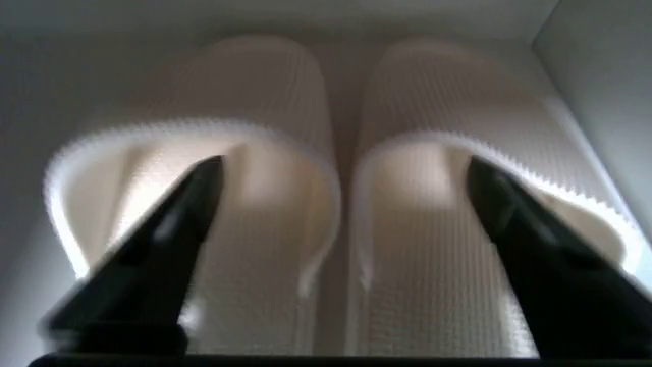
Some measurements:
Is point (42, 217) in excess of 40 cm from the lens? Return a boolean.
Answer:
False
